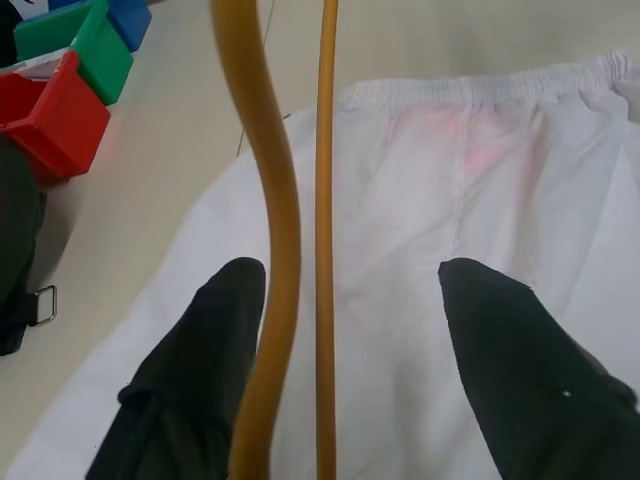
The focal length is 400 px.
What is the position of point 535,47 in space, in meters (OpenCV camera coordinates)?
(0.179, -0.162, 0.324)

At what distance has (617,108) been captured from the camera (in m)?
0.261

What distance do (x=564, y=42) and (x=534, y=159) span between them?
142mm

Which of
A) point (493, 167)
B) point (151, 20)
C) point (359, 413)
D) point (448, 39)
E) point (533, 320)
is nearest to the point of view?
point (533, 320)

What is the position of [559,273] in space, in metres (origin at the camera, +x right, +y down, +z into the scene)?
(0.131, 0.017, 0.214)

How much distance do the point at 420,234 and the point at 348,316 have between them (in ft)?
0.224

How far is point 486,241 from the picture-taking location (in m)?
0.234

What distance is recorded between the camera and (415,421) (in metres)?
0.198

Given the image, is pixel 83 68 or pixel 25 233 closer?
pixel 25 233

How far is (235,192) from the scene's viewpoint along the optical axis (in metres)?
0.302

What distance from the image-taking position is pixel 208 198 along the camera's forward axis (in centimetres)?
30.7

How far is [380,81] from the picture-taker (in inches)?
12.53

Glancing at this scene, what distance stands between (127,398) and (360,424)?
0.527 feet

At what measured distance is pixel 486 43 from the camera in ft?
1.131

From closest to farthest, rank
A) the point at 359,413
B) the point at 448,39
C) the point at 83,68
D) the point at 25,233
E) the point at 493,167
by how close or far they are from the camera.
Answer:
the point at 359,413 < the point at 493,167 < the point at 25,233 < the point at 448,39 < the point at 83,68

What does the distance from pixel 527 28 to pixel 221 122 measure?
29.4 cm

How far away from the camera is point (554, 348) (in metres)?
0.066

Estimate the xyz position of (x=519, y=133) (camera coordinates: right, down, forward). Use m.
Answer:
(0.135, -0.074, 0.265)

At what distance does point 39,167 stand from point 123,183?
9.0 centimetres

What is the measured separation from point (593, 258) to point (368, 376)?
0.139 meters

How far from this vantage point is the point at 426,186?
0.264 meters

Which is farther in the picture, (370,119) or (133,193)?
(133,193)
